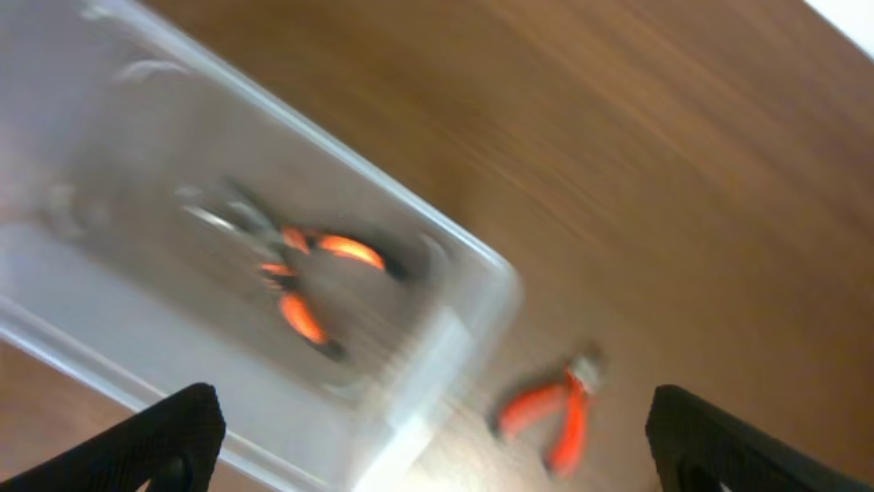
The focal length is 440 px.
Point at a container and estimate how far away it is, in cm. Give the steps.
Location: (138, 306)
Endpoints: (100, 390), (290, 110)
Size in pixels = √((290 − 100)² + (390 − 110)²) = 338 px
True size ≈ 26.5 cm
Distance = focal length × true size / size in pixels = 440 × 26.5 / 338 = 34.5 cm
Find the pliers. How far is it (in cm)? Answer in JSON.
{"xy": [275, 241], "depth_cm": 33.8}
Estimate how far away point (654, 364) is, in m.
0.365
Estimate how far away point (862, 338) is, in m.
0.371
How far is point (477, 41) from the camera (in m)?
0.330
